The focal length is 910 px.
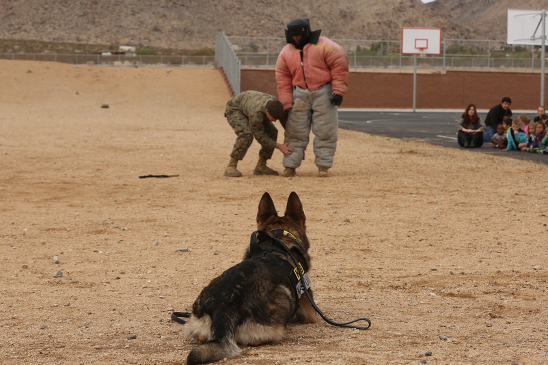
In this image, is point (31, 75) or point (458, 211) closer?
point (458, 211)

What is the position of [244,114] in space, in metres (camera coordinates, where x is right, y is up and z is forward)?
(-0.43, 1.00, 13.55)

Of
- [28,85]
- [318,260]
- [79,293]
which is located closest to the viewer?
[79,293]

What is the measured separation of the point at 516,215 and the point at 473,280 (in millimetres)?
3459

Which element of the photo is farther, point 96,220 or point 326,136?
point 326,136

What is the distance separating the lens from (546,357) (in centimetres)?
494

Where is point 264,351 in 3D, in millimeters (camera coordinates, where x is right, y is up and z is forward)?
(-55, -930, 5031)

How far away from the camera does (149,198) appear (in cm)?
1169

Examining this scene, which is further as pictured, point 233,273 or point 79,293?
point 79,293

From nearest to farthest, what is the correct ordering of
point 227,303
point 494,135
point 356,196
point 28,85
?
point 227,303 → point 356,196 → point 494,135 → point 28,85

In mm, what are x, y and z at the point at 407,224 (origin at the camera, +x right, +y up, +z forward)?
(1427, -445, 9730)

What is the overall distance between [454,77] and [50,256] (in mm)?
46595

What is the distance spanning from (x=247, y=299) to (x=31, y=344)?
1311 millimetres

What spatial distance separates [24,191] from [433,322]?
787 cm

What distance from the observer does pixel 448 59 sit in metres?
53.3

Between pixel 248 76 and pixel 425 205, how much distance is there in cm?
3841

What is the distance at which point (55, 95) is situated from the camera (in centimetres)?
4084

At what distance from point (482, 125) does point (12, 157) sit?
33.7 feet

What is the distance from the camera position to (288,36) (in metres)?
13.4

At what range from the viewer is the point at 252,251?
18.1 feet

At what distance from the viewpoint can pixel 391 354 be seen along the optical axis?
499 centimetres

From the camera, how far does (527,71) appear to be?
53.5 meters

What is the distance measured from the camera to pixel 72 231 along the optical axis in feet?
30.4
